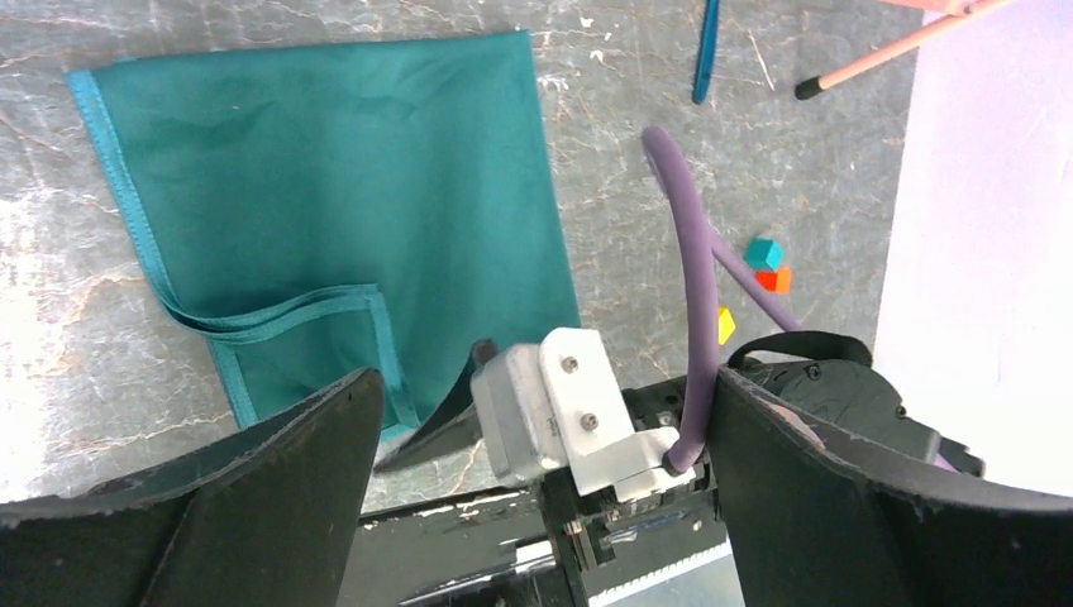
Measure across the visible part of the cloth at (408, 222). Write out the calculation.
Physical span ≈ 25.1 cm
Edge pixels: (144, 269), (553, 197)
Apparent span = sqrt((553 - 144)^2 + (269 - 197)^2) = 415 px
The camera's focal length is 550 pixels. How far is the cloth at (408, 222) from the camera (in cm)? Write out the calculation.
Distance = focal length * physical span / apparent span = 550 * 25.1 / 415 = 33.3 cm
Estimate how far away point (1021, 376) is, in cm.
68.4
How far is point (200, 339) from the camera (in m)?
0.281
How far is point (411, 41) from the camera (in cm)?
32.6
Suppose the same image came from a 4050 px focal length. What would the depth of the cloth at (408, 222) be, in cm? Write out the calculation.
Distance = focal length * physical span / apparent span = 4050 * 25.1 / 415 = 245.0 cm
